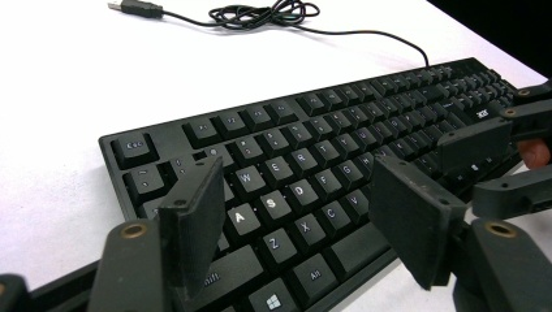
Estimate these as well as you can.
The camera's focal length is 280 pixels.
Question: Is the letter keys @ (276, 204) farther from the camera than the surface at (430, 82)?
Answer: no

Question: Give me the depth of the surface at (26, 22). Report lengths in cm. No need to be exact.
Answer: 21 centimeters

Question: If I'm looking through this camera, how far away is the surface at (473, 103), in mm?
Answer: 280 millimeters

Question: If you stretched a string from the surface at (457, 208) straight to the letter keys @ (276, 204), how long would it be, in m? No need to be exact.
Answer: 0.09 meters

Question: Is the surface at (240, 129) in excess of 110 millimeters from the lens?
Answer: yes

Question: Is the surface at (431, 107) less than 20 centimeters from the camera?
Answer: no

